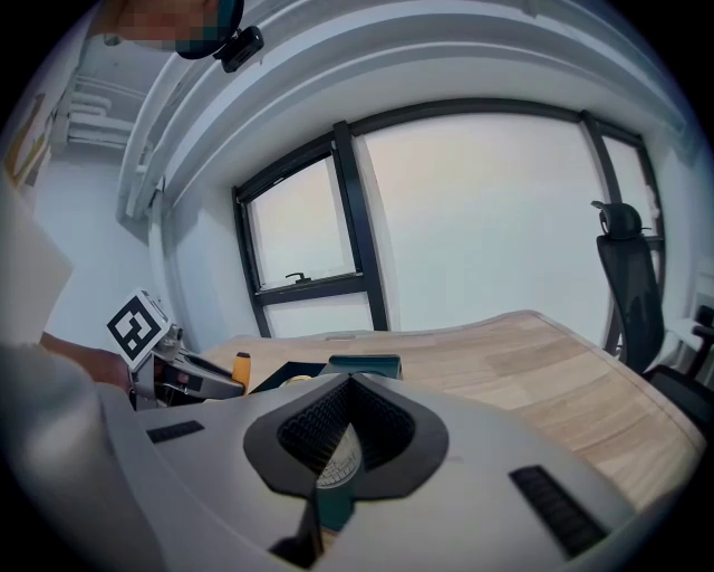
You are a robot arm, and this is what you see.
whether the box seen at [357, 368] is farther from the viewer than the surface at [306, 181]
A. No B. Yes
A. No
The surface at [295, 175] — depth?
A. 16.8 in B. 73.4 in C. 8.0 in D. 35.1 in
D. 35.1 in
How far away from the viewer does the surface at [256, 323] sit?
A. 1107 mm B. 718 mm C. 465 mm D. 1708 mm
A. 1107 mm
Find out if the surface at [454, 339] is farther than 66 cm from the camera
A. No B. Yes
A. No
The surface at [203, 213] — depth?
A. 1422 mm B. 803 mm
B. 803 mm
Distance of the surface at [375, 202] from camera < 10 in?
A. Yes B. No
B. No
